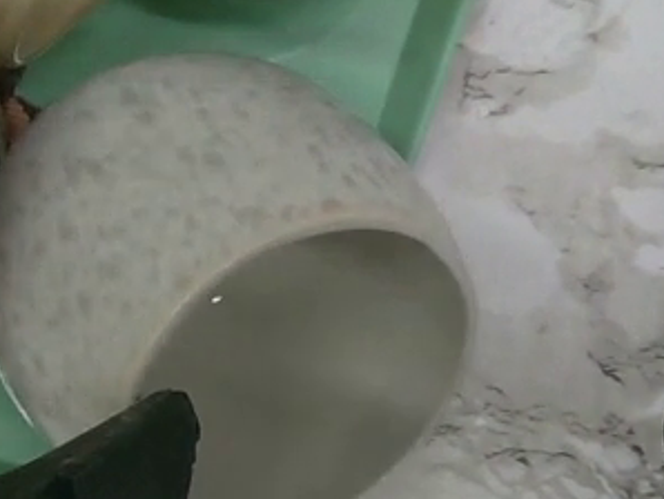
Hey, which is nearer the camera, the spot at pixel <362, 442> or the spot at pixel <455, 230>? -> The spot at pixel <362, 442> is the nearer one.
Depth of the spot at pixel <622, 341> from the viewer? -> Looks like 0.275 m.
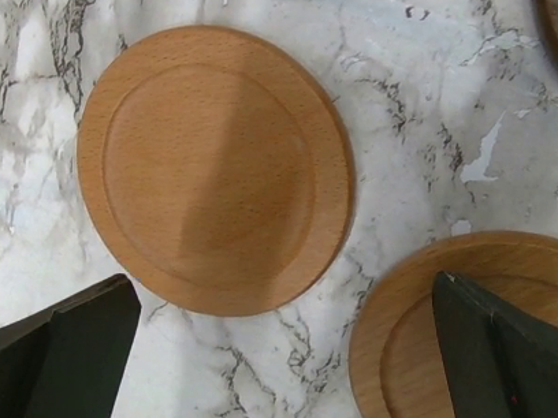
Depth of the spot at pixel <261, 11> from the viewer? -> Looks like 0.152 m.
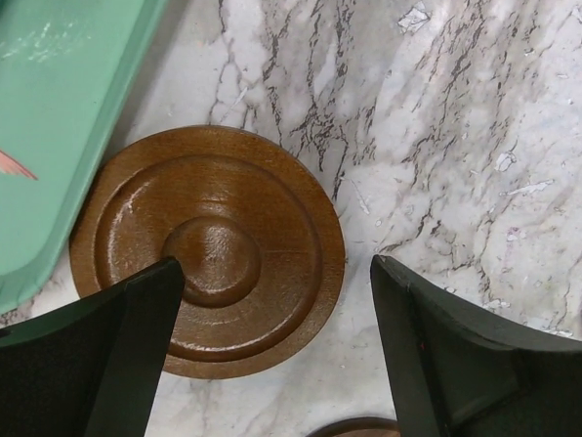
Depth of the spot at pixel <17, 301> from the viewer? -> Looks like 0.146 m.
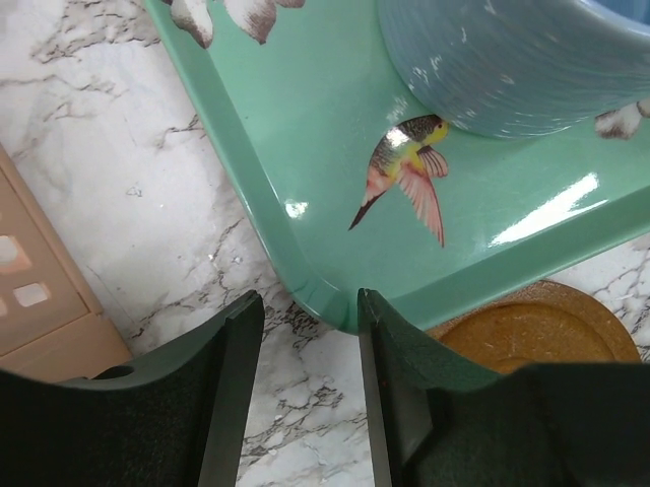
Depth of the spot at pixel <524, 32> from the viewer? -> Looks like 0.085 m.
